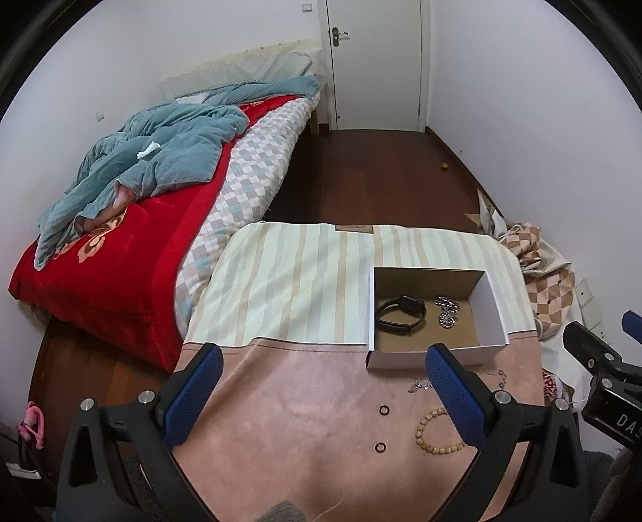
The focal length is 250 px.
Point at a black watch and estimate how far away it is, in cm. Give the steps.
Location: (411, 305)
Edge pixels: (400, 296), (400, 334)
Size in pixels = 334 − 296 = 38 px
Physical size ≈ 5.5 cm
Distance from the camera = focal length × physical size ÷ size in pixels = 250 × 5.5 ÷ 38 = 36.2 cm
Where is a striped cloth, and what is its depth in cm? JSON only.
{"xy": [295, 283], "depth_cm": 39.7}
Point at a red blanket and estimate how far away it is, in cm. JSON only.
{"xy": [112, 283], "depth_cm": 37.7}
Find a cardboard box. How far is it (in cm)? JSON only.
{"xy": [478, 336], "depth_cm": 31.0}
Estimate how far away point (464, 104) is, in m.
1.177
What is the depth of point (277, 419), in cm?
26.9
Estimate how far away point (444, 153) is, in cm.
167.1
